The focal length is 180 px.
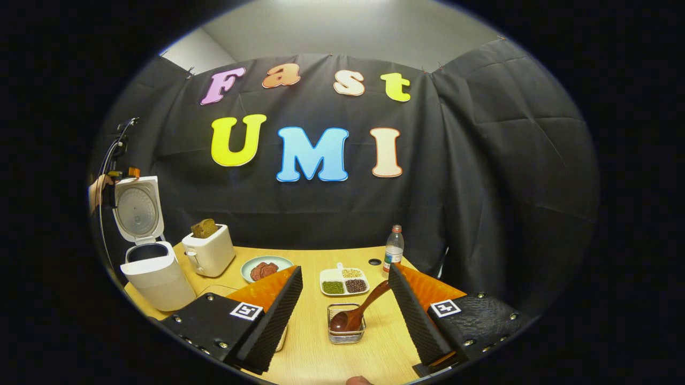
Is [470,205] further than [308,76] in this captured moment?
No

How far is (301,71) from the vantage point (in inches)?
30.14

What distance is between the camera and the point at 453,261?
696 mm

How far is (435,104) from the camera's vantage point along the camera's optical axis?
32.07 inches

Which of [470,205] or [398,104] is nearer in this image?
[470,205]

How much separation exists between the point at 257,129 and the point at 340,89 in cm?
53.2

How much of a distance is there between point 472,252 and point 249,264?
1006mm

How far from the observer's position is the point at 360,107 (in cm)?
83.1

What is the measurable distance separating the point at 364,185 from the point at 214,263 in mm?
781

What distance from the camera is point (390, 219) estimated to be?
2.896ft

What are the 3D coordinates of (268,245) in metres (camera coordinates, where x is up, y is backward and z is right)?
(-0.303, -0.814, -0.395)

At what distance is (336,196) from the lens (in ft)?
2.767

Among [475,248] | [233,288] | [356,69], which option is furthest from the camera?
[356,69]

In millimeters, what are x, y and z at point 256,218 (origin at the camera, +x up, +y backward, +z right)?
(-141, -799, -449)

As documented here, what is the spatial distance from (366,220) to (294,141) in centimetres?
58.0

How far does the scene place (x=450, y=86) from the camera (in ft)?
2.360

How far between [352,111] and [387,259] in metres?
0.820

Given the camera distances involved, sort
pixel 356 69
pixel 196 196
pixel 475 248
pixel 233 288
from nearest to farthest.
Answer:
pixel 233 288
pixel 475 248
pixel 196 196
pixel 356 69

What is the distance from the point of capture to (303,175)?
820 mm

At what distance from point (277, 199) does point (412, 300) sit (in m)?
0.818

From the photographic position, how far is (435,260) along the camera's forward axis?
0.784 m

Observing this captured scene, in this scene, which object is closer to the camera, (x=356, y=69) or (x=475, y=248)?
(x=475, y=248)

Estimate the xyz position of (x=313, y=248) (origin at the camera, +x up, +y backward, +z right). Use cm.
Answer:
(-31.9, -84.5, -15.4)
